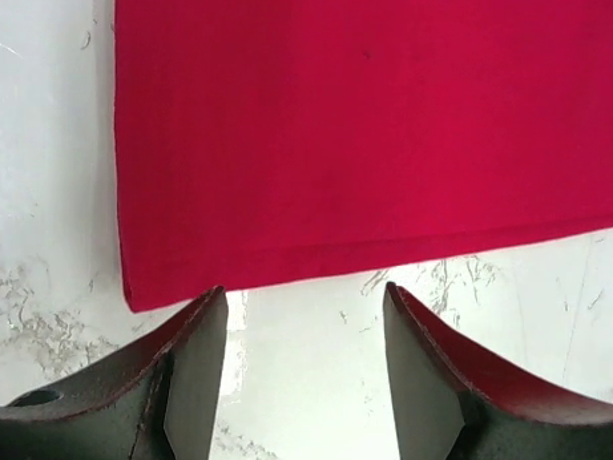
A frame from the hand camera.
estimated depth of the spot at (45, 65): 16.1 cm
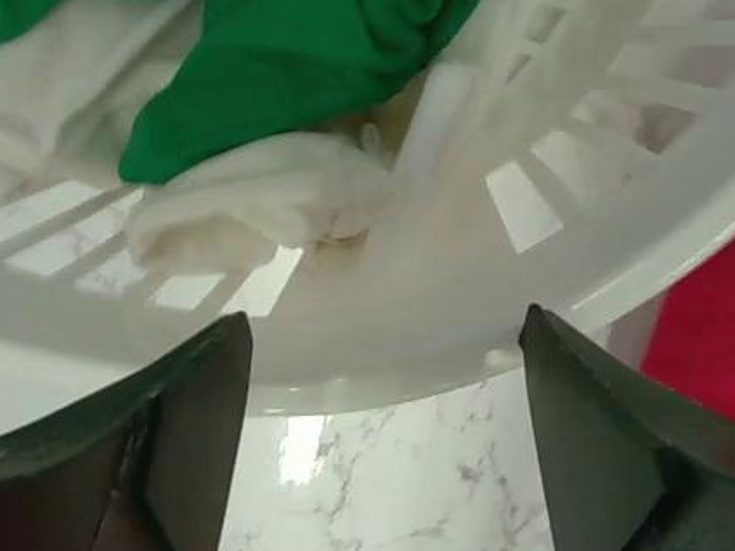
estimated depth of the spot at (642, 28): 27.9 cm
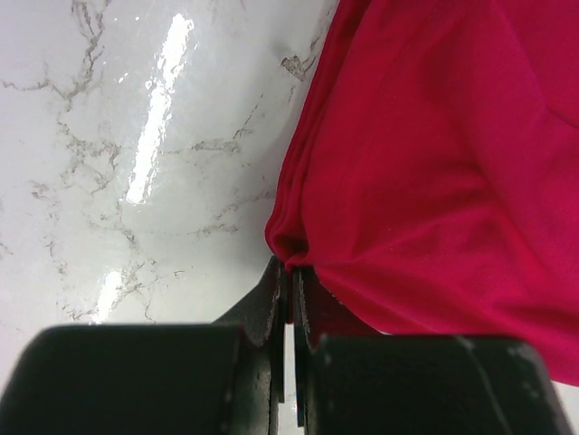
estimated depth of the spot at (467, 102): 12.4 cm
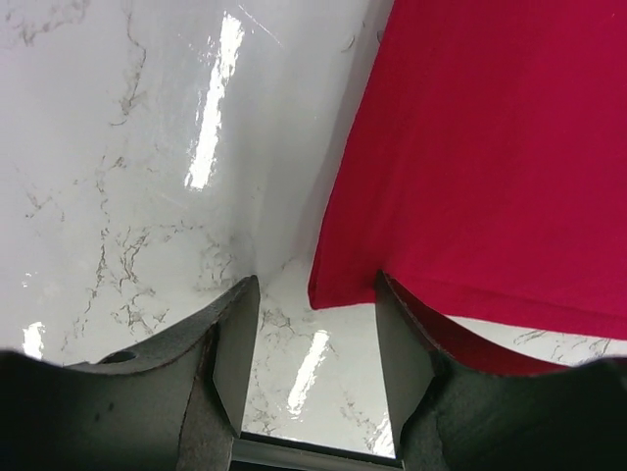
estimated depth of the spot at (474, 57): 11.7 cm
